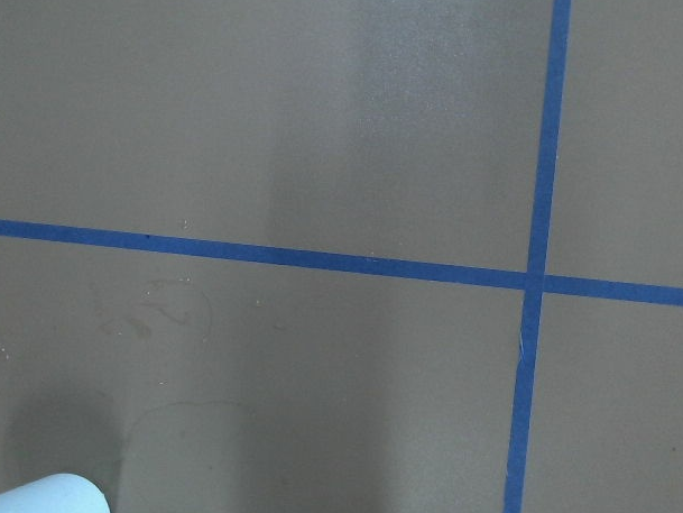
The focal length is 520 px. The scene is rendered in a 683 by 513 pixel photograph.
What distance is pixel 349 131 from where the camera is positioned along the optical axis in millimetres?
307

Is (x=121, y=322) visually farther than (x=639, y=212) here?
Yes

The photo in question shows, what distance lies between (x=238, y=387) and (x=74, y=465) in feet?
0.372

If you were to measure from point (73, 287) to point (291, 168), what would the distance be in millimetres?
154

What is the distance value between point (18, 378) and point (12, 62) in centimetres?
20.0

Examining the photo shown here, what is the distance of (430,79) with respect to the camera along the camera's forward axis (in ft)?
0.992

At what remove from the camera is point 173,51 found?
31.8 centimetres

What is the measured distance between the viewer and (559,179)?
29.5cm

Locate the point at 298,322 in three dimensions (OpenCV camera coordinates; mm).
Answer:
(-25, 39, 308)

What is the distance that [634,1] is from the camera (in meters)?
0.292

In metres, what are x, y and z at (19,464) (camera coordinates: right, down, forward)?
(-0.199, 0.129, 0.322)

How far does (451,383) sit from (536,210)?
0.364 ft

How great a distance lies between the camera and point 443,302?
0.300m

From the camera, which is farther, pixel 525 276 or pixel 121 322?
pixel 121 322

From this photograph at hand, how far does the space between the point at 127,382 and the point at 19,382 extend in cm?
7.0

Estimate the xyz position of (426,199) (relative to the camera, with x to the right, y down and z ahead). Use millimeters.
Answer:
(50, -33, 302)

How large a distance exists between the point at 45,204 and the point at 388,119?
219 mm

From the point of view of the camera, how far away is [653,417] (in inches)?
11.35

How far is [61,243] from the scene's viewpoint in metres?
0.323

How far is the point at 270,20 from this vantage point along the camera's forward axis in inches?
12.29

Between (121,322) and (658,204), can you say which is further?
(121,322)
